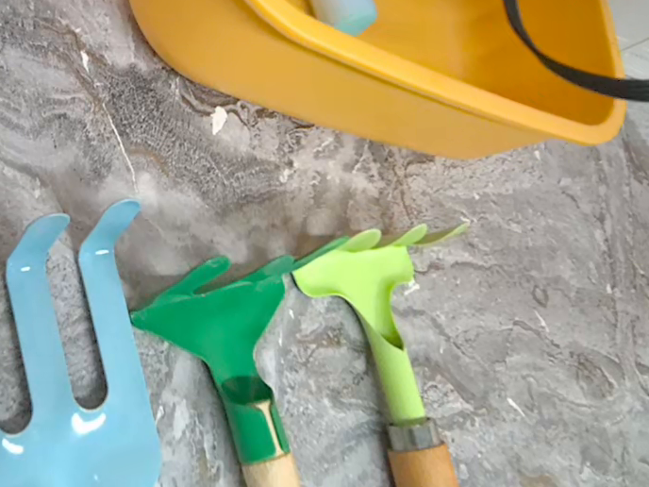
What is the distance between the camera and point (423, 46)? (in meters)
0.362 m
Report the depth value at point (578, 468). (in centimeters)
37.2 cm
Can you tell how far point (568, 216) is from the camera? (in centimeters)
42.8 cm
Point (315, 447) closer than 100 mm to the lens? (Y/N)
N
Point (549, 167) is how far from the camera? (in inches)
16.8 in
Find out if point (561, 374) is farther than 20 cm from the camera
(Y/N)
Y
